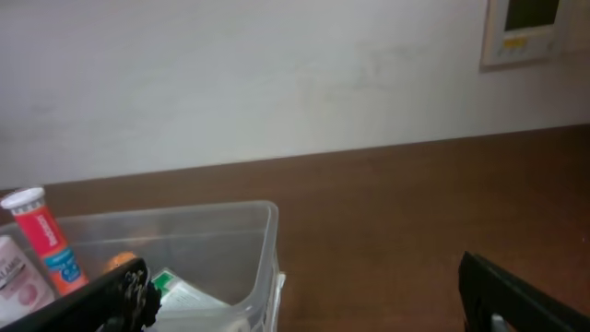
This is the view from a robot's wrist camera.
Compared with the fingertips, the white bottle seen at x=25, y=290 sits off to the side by 28 centimeters to the left.
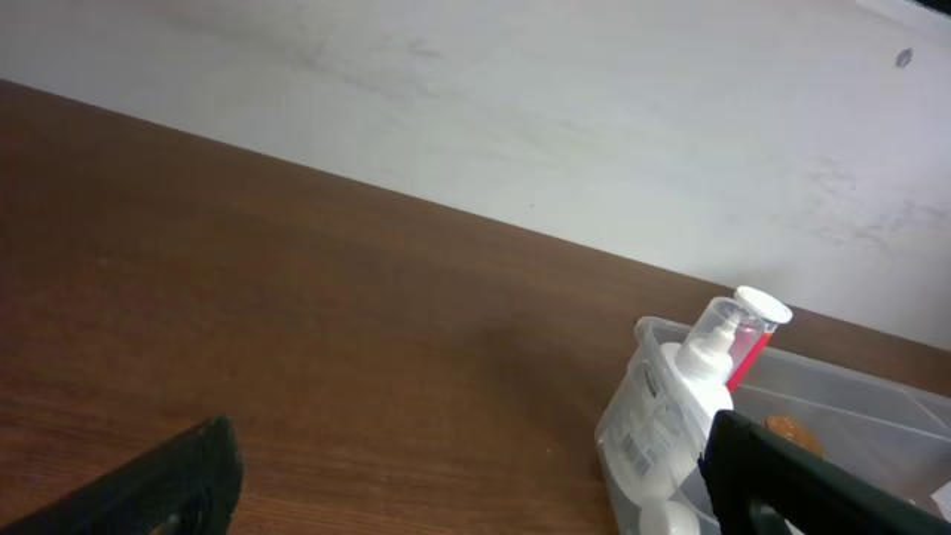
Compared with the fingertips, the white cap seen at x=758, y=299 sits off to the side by 18 centimeters to the right.
